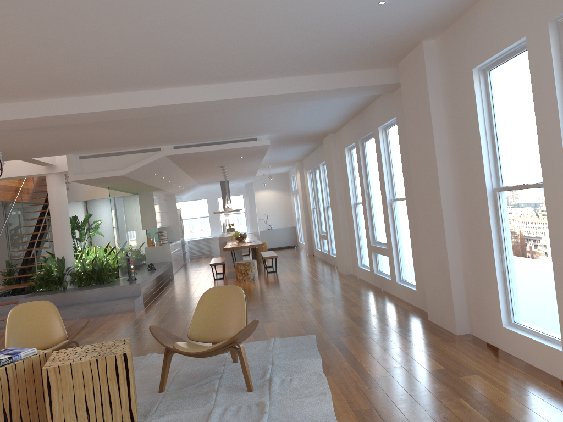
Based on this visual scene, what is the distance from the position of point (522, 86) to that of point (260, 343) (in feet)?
11.2

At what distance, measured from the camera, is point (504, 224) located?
3.93 meters

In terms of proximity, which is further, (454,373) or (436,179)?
(436,179)

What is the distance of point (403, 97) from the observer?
5257 mm

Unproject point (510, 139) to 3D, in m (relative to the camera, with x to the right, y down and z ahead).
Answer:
(1.77, -0.56, 3.78)

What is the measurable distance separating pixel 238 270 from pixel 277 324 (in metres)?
4.17

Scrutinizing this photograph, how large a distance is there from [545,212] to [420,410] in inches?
63.3

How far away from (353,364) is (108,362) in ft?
6.48

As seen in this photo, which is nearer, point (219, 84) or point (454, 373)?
point (454, 373)

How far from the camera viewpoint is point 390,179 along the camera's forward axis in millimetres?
6644

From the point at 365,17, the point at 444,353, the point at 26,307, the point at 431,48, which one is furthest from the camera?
the point at 26,307

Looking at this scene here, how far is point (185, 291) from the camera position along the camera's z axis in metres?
9.62

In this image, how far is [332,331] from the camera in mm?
5291

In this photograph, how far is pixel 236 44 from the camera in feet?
13.4

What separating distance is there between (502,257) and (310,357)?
73.6 inches

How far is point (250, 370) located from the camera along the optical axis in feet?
14.0

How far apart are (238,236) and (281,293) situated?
4.40 m

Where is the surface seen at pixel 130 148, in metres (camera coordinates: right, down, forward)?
(-2.55, -1.06, 8.25)

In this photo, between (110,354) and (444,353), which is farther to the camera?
(444,353)

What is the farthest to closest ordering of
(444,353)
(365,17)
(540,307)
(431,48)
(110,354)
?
(431,48), (444,353), (365,17), (540,307), (110,354)

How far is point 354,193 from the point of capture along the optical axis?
28.5ft

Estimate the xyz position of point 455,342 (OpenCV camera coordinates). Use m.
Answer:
(1.57, 1.19, 4.39)

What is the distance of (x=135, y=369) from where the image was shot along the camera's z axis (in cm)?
467
